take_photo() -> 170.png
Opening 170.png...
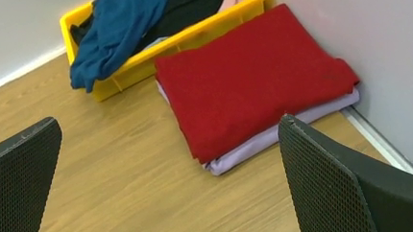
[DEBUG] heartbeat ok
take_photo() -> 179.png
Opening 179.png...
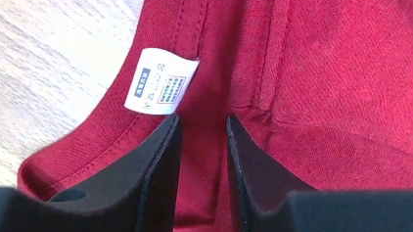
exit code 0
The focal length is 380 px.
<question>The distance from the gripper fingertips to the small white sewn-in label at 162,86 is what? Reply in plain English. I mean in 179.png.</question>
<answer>Distance from the claw tips to the small white sewn-in label at 162,86 is estimated at 2.1 cm.</answer>
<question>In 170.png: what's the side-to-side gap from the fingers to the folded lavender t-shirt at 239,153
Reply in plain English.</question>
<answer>The left/right gap between the gripper fingers and the folded lavender t-shirt at 239,153 measures 8.4 cm to the right.</answer>
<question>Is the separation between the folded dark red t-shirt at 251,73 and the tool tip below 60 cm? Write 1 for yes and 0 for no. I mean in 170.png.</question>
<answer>1</answer>
